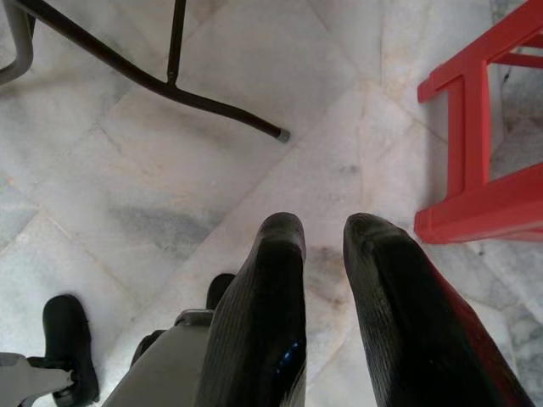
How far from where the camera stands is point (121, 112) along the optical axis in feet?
2.28

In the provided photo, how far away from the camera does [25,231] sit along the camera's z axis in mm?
652

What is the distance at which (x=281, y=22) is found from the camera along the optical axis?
0.74 m

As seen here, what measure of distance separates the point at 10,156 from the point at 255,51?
539 mm

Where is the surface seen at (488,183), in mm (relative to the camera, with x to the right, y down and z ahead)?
(321, -27, 516)

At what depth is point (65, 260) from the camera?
646 mm

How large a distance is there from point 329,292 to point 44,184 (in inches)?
23.47

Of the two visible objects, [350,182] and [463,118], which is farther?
[350,182]

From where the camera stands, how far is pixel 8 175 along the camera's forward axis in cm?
66.8

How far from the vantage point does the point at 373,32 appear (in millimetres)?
748

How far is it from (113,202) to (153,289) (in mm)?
187

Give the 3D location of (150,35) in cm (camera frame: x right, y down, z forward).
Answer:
(-26.4, -35.4, 72.2)

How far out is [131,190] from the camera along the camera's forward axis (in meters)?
0.67

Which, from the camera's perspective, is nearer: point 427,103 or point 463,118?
point 463,118

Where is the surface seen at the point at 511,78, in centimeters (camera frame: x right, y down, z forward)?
(51.1, -26.7, 74.2)

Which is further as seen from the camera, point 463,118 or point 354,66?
point 354,66

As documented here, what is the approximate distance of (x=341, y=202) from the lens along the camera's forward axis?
68.5cm

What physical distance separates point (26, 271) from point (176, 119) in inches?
15.99

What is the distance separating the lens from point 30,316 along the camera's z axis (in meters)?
0.63

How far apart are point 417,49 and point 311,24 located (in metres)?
0.24

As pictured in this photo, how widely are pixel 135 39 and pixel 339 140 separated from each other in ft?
1.58
